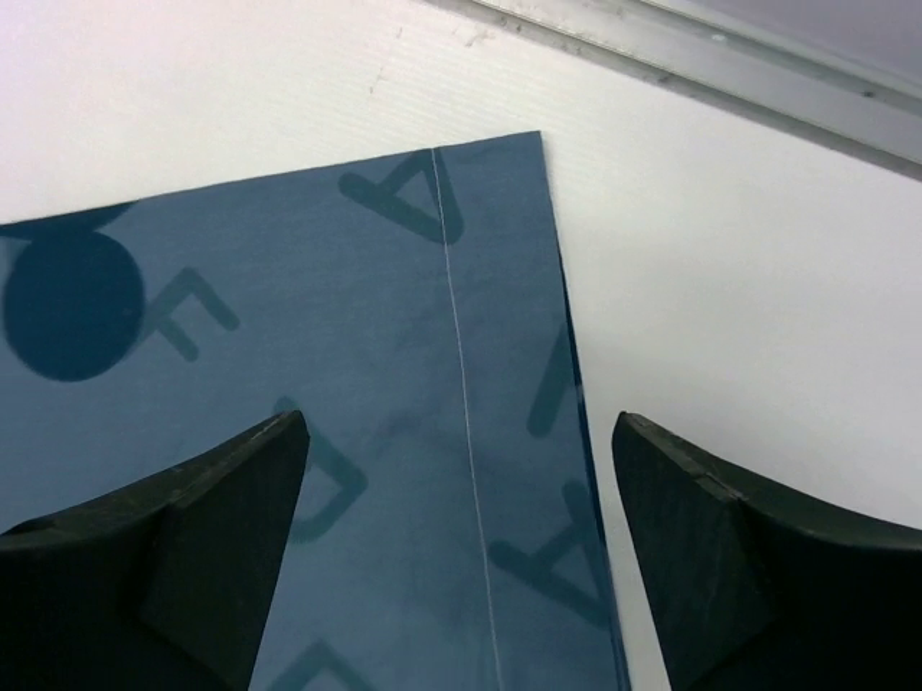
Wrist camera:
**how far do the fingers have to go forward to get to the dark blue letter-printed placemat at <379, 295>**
9.7 centimetres.

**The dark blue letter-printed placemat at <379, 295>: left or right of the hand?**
Left.

